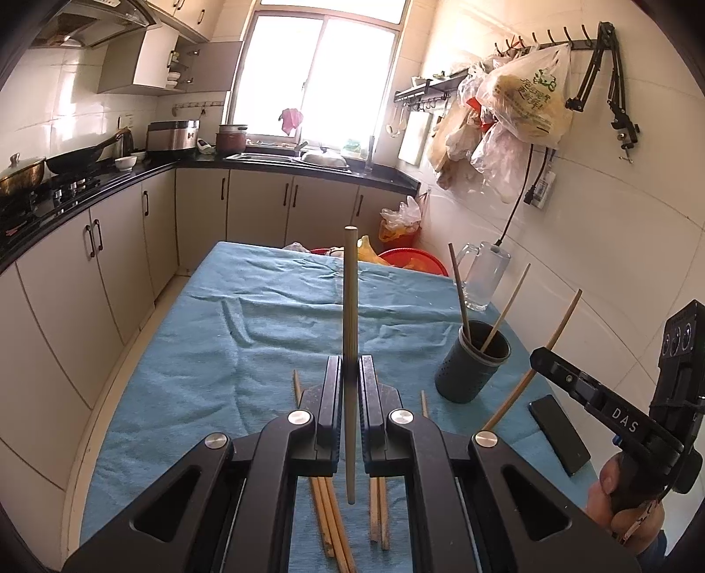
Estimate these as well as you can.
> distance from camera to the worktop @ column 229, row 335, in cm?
Approximately 36.5 cm
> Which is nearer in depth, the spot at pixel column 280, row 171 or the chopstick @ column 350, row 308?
The chopstick @ column 350, row 308
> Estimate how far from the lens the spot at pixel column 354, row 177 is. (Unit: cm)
Approximately 140.4 cm
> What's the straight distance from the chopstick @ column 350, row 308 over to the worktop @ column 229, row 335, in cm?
Approximately 31.4 cm
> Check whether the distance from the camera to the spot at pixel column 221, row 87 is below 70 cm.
No
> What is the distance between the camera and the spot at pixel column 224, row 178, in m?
Approximately 1.299 m
